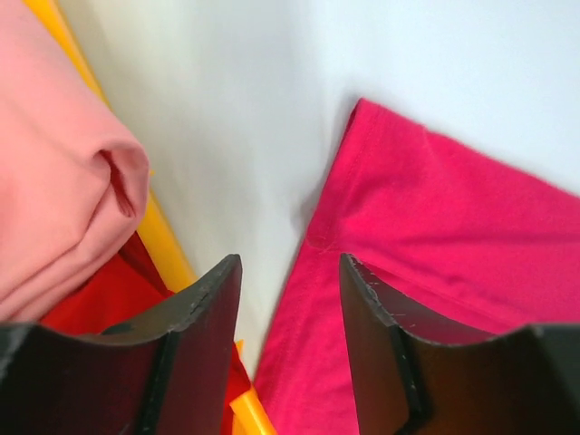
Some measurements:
(1) What distance is the spot at (x=254, y=286) from the camera at? Tell me briefly.
Solution: Close to 0.252 meters.
(2) How do the spot at (x=323, y=211) and the spot at (x=252, y=402) compare, which is closer to the camera? Tell me briefly.
Solution: Going with the spot at (x=252, y=402).
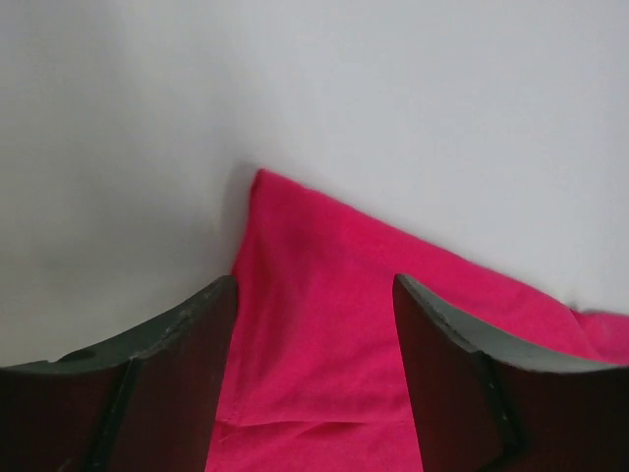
(3) What distance is the spot at (x=460, y=154) from the camera at? Tell me briefly.
Solution: Close to 0.240 meters.
(4) How do the spot at (x=330, y=130) and the spot at (x=25, y=61) compare, which is closer to the camera? Tell me briefly.
Solution: Going with the spot at (x=25, y=61).
